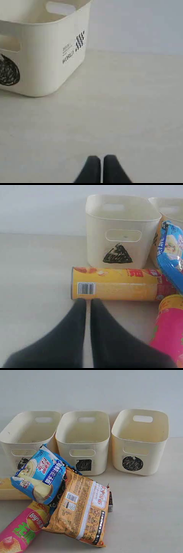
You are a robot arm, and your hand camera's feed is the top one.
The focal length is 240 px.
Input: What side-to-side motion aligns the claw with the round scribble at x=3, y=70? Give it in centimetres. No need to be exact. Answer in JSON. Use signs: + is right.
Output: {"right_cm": -17}
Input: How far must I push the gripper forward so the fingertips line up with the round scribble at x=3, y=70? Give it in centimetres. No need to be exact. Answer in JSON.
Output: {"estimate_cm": 33}
